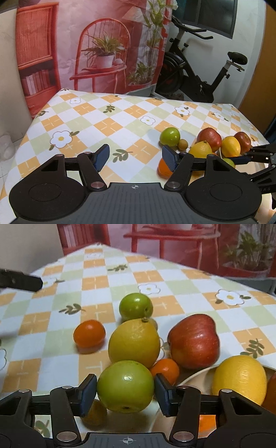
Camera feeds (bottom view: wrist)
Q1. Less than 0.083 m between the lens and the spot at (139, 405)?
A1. No.

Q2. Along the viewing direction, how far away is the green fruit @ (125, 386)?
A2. Approx. 0.124 m.

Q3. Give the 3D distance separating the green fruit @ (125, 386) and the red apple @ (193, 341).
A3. Approx. 0.097 m.

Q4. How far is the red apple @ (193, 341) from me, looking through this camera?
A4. Approx. 0.193 m.

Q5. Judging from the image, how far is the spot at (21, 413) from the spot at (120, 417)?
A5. Approx. 0.139 m.

